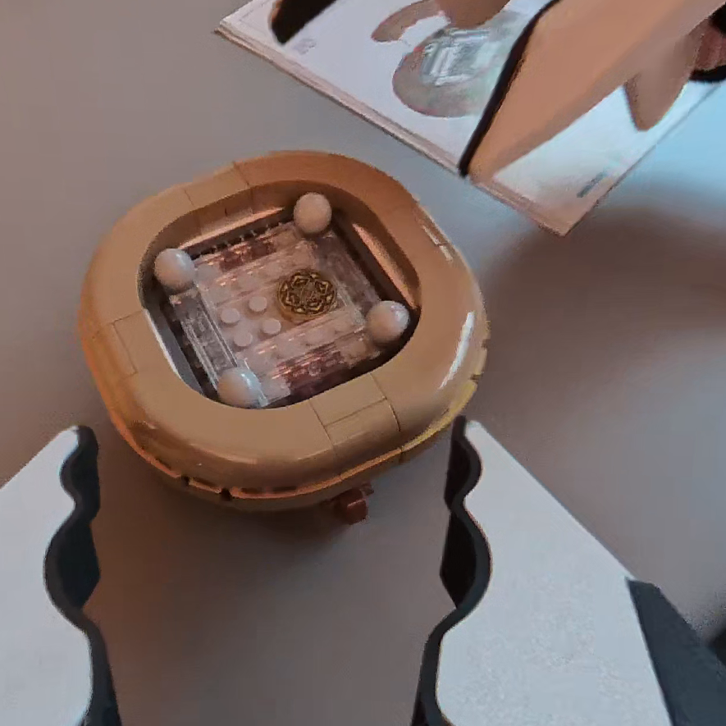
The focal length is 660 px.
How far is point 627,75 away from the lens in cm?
15.1

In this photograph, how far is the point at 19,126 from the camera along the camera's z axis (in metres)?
0.273

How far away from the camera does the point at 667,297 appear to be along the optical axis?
243 mm

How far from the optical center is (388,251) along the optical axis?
181 millimetres

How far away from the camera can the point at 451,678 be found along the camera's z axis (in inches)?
2.84

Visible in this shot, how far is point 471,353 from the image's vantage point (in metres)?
0.161

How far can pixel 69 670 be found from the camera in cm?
6.8

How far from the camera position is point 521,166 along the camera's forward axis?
0.896 feet

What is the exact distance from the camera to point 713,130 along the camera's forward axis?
11.39 inches
